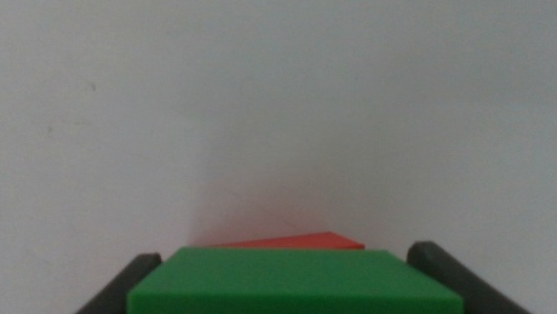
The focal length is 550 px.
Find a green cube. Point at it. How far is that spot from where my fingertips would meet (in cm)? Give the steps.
Where the fingertips would meet: at (298, 284), depth ≈ 11.9 cm
Green cube: at (246, 308), depth ≈ 9.0 cm
Forward = object depth - fingertip depth = 9.0 - 11.9 = -2.9 cm
Right of the fingertips ≈ -0.9 cm
Down from the fingertips ≈ -0.3 cm
Distance = √(forward² + right² + down²) = √((-2.9)² + (-0.9)² + (-0.3)²) = 3.1 cm
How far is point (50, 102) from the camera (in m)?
0.186
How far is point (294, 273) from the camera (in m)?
0.111
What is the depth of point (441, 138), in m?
0.192
